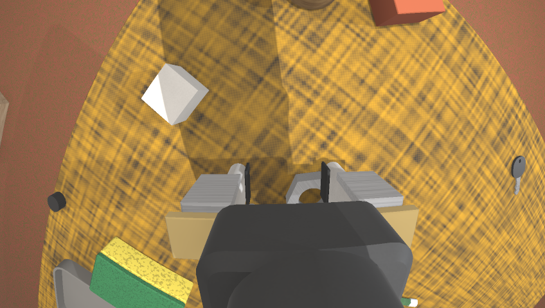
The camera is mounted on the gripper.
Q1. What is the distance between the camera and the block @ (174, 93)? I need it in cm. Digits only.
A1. 15.3

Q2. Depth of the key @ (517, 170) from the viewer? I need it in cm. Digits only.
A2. 18.9

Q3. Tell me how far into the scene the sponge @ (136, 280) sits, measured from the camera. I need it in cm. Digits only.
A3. 18.2

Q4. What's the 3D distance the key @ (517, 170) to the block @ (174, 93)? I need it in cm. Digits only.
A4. 31.9

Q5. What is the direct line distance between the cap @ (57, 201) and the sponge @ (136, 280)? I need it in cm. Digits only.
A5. 11.1

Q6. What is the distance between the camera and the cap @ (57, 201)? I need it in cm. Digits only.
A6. 19.2

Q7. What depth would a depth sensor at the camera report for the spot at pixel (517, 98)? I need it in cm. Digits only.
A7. 17.5

